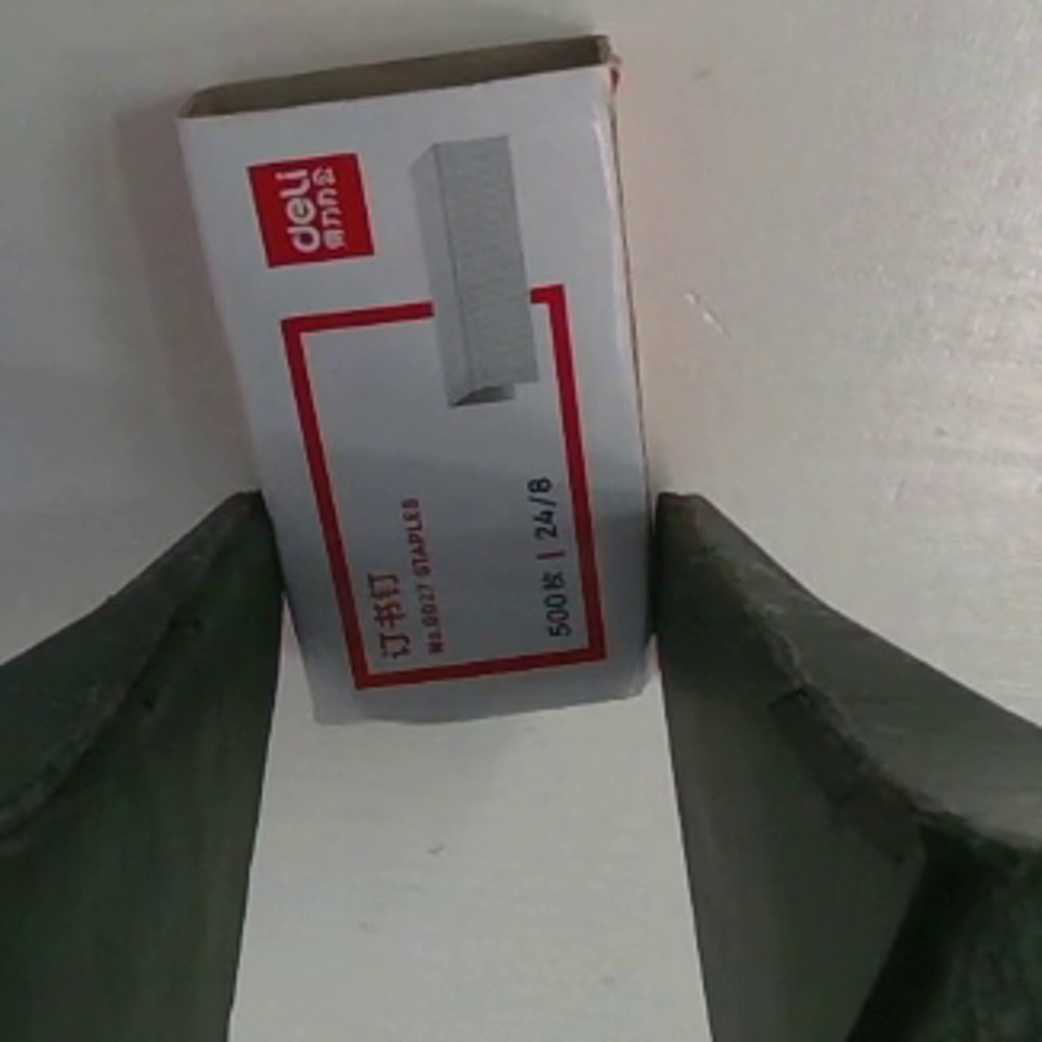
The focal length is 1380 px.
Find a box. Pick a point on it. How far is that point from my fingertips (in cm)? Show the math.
Where the fingertips would meet: pixel (464, 527), depth: about 14.9 cm
Box: pixel (401, 186), depth: about 12.4 cm
Ahead = object depth - fingertip depth = 12.4 - 14.9 = -2.5 cm
Right of the fingertips: about -0.5 cm
Down from the fingertips: about -3.3 cm
Straight-line distance = sqrt(ahead^2 + right^2 + down^2) = sqrt((-2.5)^2 + (-0.5)^2 + (-3.3)^2) = 4.2 cm
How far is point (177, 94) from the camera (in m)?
0.132
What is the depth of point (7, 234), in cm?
13.8
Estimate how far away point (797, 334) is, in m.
0.144
